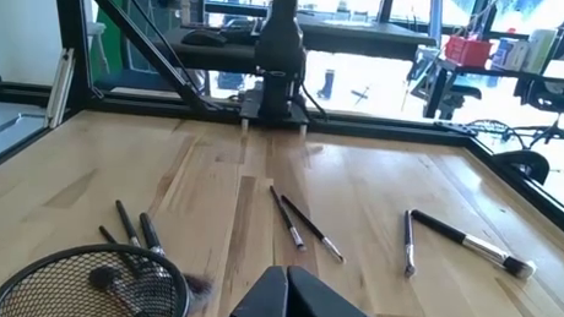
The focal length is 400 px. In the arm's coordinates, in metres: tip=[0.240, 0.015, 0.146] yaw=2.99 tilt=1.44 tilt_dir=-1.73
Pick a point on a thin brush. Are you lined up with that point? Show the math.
Thin brush: pixel (520, 268)
Where the gripper would land if lowered vertically: below the picture
Gap right in the picture ≈ 0.268 m
Gap up in the picture ≈ 0.233 m
Picture right, in the arm's axes = (cos(yaw), sin(yaw)) = (cos(2.99), sin(2.99)) = (-0.989, 0.151)
Picture up, in the arm's axes = (-sin(yaw), cos(yaw)) = (-0.151, -0.989)
Move = gap right × picture right + gap up × picture up = 0.268 × (-0.989, 0.151) + 0.233 × (-0.151, -0.989) = (-0.300, -0.190) m
Target = tip + move = (0.240, 0.015) + (-0.300, -0.190) = (-0.060, -0.175) m
Distance to move = √((-0.300)² + (-0.190)²) = 0.355 m
Lined up (within 0.02 m)? 0.355 ≥ 0.02, so no
